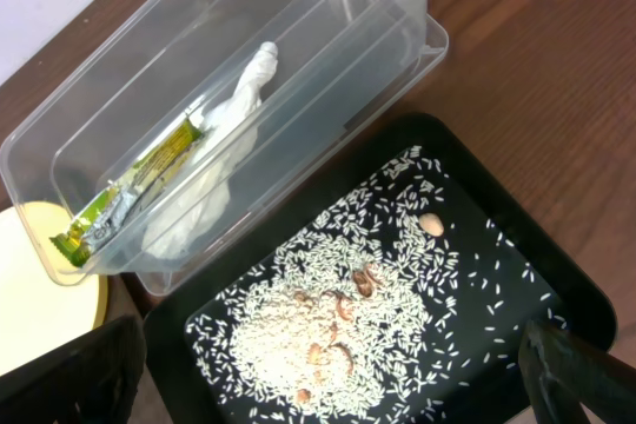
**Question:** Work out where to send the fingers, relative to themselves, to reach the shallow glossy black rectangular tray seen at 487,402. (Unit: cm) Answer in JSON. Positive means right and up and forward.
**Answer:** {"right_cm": 10.2, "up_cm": -14.3, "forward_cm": 10.0}

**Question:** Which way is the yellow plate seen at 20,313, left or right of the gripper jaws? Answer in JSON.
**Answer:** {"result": "left"}

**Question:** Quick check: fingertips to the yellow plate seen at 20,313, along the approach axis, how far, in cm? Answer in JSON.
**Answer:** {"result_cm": 21.0}

